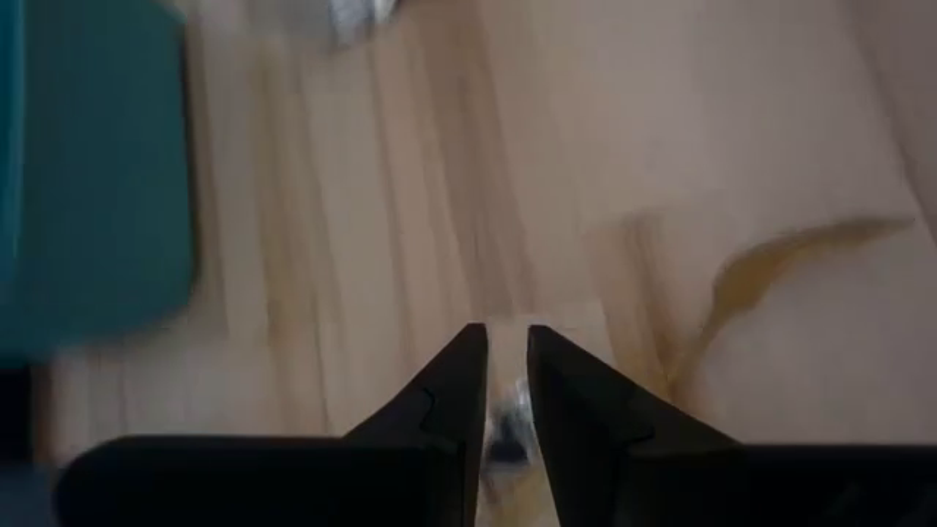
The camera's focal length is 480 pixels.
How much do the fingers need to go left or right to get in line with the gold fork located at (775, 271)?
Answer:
Right by 8.3 cm
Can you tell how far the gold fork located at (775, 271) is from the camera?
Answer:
About 14.4 cm
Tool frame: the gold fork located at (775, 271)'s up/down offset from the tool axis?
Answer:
Up by 0.5 cm
